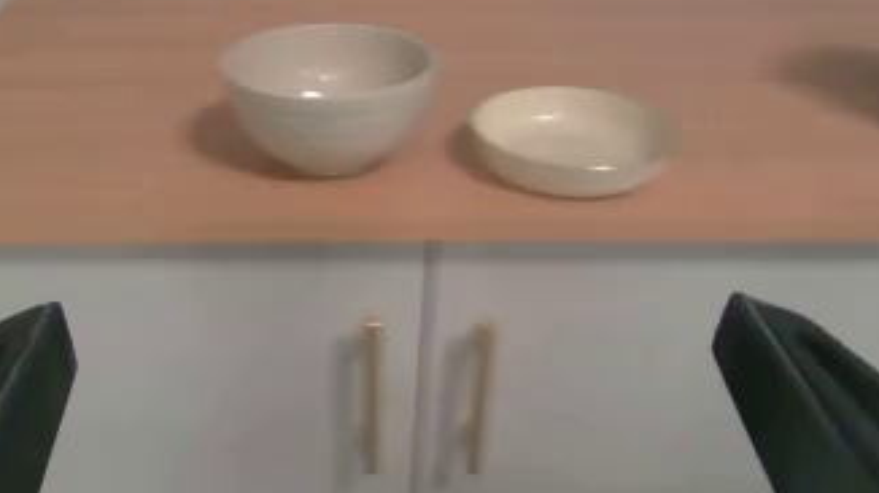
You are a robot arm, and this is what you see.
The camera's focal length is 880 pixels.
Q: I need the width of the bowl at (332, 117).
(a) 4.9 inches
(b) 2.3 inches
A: (a)
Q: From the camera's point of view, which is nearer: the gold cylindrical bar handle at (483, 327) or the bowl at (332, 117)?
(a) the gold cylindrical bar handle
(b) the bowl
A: (b)
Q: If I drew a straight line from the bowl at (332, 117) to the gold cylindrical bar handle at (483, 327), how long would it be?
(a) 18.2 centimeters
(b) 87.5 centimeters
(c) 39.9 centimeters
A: (a)
